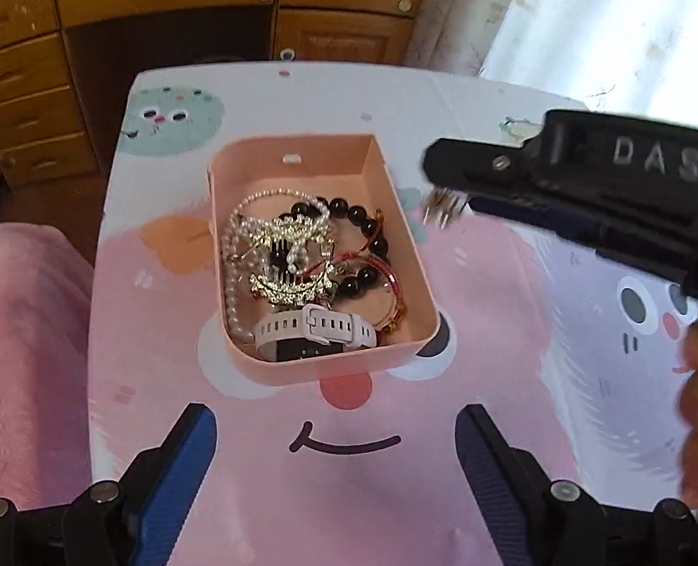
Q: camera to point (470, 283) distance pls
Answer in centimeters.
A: 32.4
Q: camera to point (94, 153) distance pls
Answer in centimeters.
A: 96.7
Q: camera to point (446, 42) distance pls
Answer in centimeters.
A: 79.2
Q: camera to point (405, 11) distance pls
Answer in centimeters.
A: 83.1
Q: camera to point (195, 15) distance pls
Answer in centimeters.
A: 73.3
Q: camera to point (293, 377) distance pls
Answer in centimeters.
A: 24.1
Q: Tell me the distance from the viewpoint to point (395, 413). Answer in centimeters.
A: 26.0
